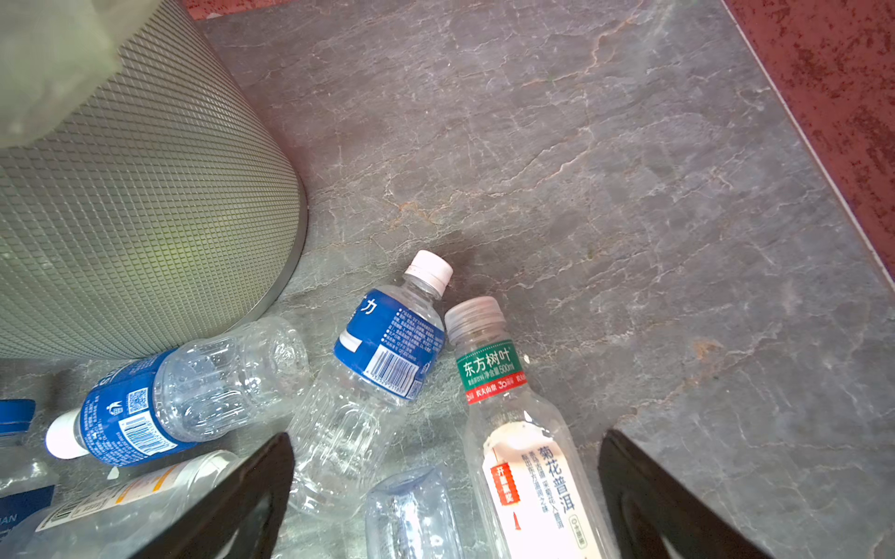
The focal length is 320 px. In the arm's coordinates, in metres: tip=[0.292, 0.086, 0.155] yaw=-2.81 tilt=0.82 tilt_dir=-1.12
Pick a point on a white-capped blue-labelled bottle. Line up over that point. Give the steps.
White-capped blue-labelled bottle: at (387, 348)
Going straight down, the gripper lands at: (464, 416)
Gap right in the image ≈ -0.043 m
Gap up in the image ≈ 0.039 m
Image right, in the arm's axes = (cos(yaw), sin(yaw)) = (cos(-2.81), sin(-2.81)) = (-0.946, -0.326)
Image up, in the arm's axes = (-sin(yaw), cos(yaw)) = (0.326, -0.946)
Move = gap right * image right + gap up * image up = -0.043 * (-0.946, -0.326) + 0.039 * (0.326, -0.946) = (0.053, -0.023) m
Goal = tip + move = (0.292, 0.086) + (0.053, -0.023) = (0.345, 0.063) m
Distance to move = sqrt(0.053^2 + (-0.023)^2) = 0.058 m
Lined up already (within 0.02 m)? 0.058 >= 0.02, so no
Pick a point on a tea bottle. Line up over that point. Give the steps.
Tea bottle: at (523, 460)
Going straight down, the gripper lands at: (464, 416)
Gap right in the image ≈ 0.034 m
Gap up in the image ≈ -0.017 m
Image right, in the arm's axes = (cos(yaw), sin(yaw)) = (cos(-2.81), sin(-2.81)) = (-0.946, -0.326)
Image up, in the arm's axes = (-sin(yaw), cos(yaw)) = (0.326, -0.946)
Move = gap right * image right + gap up * image up = 0.034 * (-0.946, -0.326) + (-0.017) * (0.326, -0.946) = (-0.038, 0.005) m
Goal = tip + move = (0.292, 0.086) + (-0.038, 0.005) = (0.254, 0.091) m
Distance to move = sqrt((-0.038)^2 + 0.005^2) = 0.038 m
Lined up already (within 0.02 m)? 0.038 >= 0.02, so no
